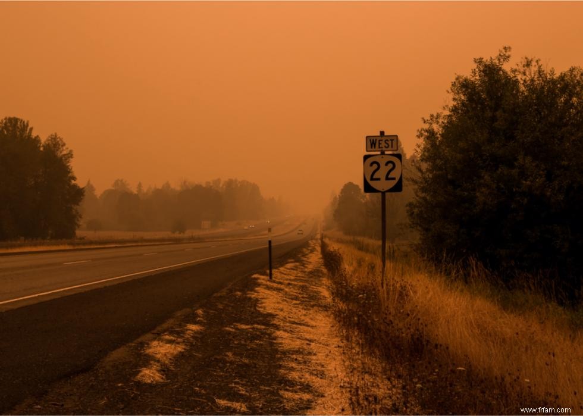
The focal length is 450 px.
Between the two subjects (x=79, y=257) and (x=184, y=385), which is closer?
(x=184, y=385)

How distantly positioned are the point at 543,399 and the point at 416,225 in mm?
13301

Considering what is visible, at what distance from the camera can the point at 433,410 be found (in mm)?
3975

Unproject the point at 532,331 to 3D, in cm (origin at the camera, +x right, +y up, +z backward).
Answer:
(375, -192, -705)

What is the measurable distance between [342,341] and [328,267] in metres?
11.1

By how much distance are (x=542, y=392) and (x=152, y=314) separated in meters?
6.21

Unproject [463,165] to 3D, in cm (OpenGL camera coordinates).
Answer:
(568, 141, -1492)

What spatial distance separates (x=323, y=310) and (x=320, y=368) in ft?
12.9

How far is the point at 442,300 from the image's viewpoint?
8125mm

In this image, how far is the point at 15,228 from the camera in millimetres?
55406

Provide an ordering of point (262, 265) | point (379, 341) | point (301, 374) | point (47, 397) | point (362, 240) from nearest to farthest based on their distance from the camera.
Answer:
point (47, 397)
point (301, 374)
point (379, 341)
point (262, 265)
point (362, 240)

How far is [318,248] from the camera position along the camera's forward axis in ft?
119

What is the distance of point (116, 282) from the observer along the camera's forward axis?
12289 millimetres

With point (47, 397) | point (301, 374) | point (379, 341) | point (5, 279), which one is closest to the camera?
point (47, 397)

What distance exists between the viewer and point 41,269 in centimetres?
1512

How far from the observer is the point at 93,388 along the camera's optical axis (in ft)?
14.5

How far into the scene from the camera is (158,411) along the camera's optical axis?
3.88 metres

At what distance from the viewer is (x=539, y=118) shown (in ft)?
46.8

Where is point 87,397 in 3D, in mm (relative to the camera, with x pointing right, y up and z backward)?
(-1893, -1752, -4188)

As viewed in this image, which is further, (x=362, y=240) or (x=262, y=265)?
(x=362, y=240)

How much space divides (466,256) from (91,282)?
11.7 m

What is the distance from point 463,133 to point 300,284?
7.69 m

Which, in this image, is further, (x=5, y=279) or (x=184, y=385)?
(x=5, y=279)
